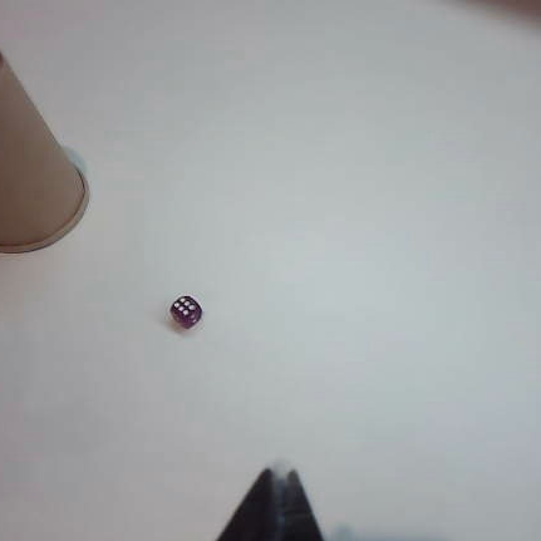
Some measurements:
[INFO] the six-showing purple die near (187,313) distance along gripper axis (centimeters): 16.9
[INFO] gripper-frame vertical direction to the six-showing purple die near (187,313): down
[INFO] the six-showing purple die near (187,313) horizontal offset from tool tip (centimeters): left: 6.9
